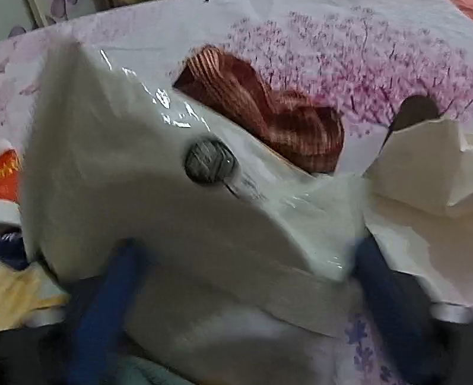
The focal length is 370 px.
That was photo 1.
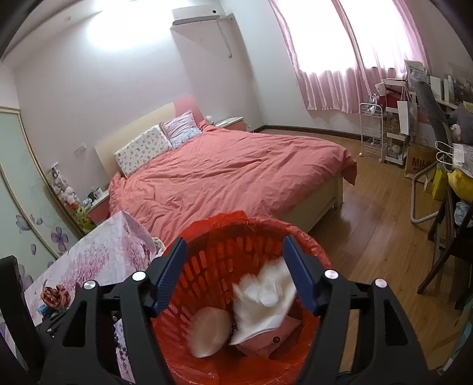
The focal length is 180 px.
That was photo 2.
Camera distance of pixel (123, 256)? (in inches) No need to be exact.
12 inches

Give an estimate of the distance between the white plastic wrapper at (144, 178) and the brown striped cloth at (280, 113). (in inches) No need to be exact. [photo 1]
3 inches

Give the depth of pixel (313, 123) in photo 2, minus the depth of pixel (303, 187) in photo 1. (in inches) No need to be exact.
84 inches

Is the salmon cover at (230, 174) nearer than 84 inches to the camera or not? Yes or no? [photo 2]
yes

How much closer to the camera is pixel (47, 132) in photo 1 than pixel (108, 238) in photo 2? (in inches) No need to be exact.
11 inches

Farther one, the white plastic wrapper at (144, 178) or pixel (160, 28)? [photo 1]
pixel (160, 28)

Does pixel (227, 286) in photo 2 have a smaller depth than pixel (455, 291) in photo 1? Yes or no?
no

